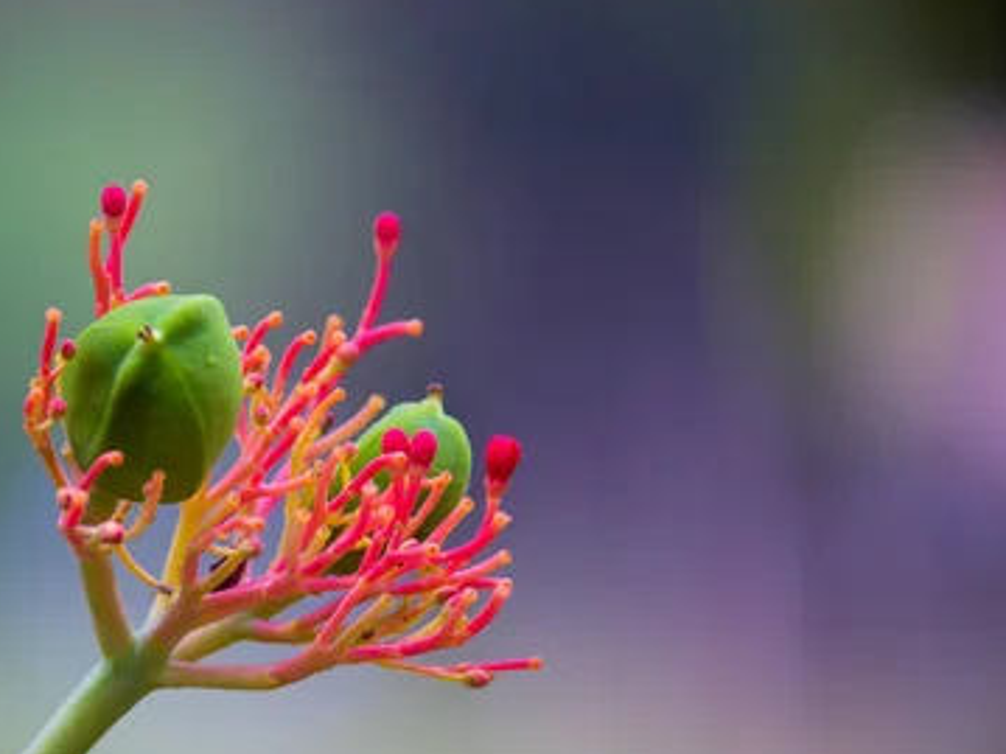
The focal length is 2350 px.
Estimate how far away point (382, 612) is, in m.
0.178
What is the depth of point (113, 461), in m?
0.167
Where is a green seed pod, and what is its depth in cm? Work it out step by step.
Position in the image: (155, 393)
Edges: (121, 497), (186, 295)
Apparent size = sqrt((186 - 121)^2 + (497 - 295)^2) = 212 px
Physical size ≈ 1.5 cm
Distance from the camera = focal length * physical size / apparent size = 2350 * 1.5 / 212 = 16.6 cm
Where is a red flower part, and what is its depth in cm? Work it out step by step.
Position in the image: (301, 508)
Edges: (54, 318), (508, 671)
Apparent size = sqrt((508 - 54)^2 + (671 - 318)^2) = 575 px
Physical size ≈ 4.3 cm
Distance from the camera = focal length * physical size / apparent size = 2350 * 4.3 / 575 = 17.6 cm
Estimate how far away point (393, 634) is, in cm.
18.2
